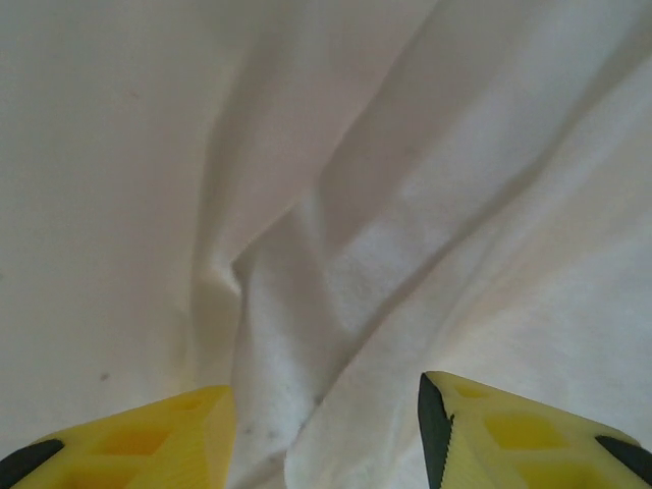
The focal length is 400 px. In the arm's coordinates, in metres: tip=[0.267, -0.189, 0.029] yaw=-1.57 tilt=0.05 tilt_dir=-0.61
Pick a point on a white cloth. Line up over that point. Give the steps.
White cloth: pixel (309, 203)
Spot straight below the gripper: (324, 344)
Offset right in the picture ≈ -0.003 m
Offset up in the picture ≈ 0.041 m
Picture right, in the arm's axes = (cos(yaw), sin(yaw)) = (cos(-1.57), sin(-1.57)) = (0.001, -1.000)
Picture up, in the arm's axes = (-sin(yaw), cos(yaw)) = (1.000, 0.001)
Move = offset right × picture right + offset up × picture up = -0.003 × (0.001, -1.000) + 0.041 × (1.000, 0.001) = (0.041, 0.003) m
Goal = tip + move = (0.267, -0.189) + (0.041, 0.003) = (0.308, -0.186) m
Distance to move = √(0.041² + 0.003²) = 0.041 m
Lined up before moving (within 0.02 m)? 0.041 ≥ 0.02, so no
